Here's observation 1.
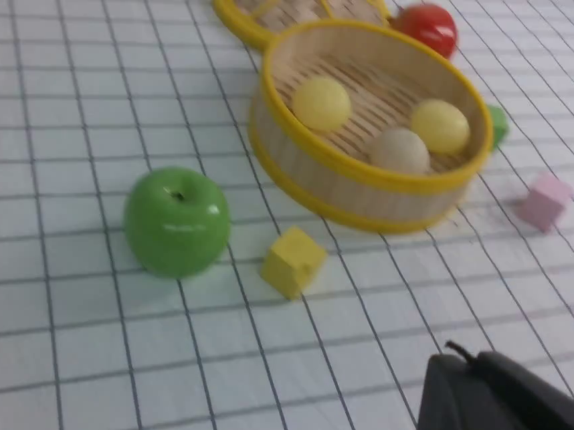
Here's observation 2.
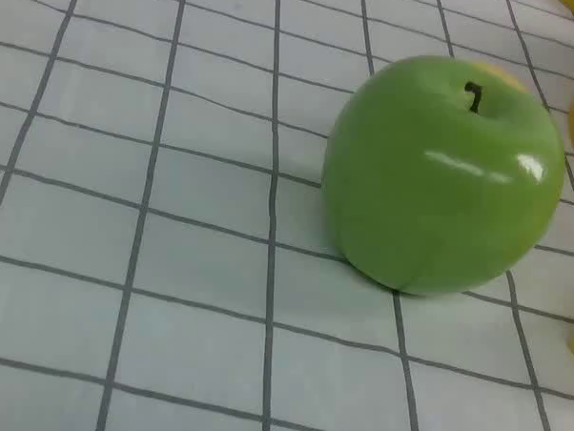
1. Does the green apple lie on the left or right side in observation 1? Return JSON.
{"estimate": "left"}
